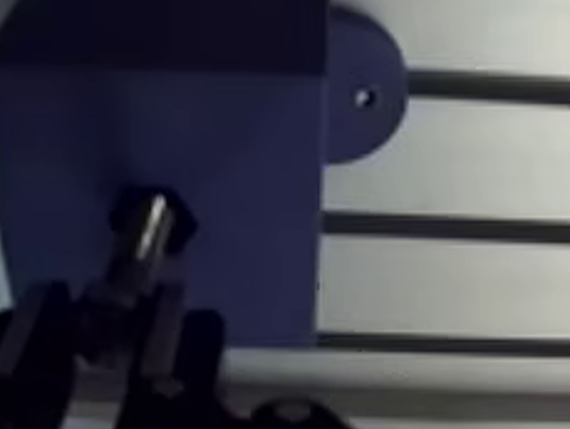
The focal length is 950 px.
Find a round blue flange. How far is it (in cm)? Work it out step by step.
Location: (363, 60)
Endpoints: (366, 155), (369, 19)
Apparent size = √((369 − 366)² + (155 − 19)²) = 136 px
Real size ≈ 3.8 cm
Depth = focal length × real size / apparent size = 950 × 3.8 / 136 = 26.5 cm
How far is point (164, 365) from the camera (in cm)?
14.6
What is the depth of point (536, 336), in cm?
31.6
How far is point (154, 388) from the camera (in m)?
0.13
